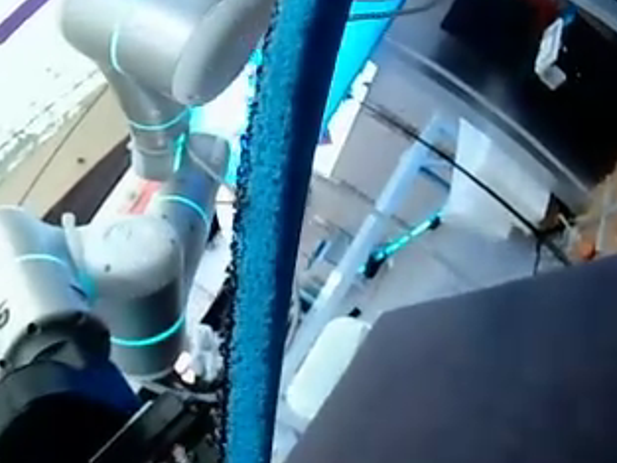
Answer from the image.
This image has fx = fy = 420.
1. How far away does the spot at pixel (586, 162) sit from the point where this was shot? A rough figure will do.
Approx. 5ft
2. For this image, is the spot at pixel (129, 58) less than 0.6ft away from the camera?
No
3. what's the real distance the spot at pixel (414, 48) to the spot at pixel (586, 162)
A rough figure will do.
Approx. 3ft
4. distance the spot at pixel (129, 58) and the spot at pixel (355, 54)
A rough figure will do.
Approx. 4ft
5. how far past the spot at pixel (103, 393) is the spot at pixel (355, 54), depth-wise
A rough figure will do.
Approx. 4ft
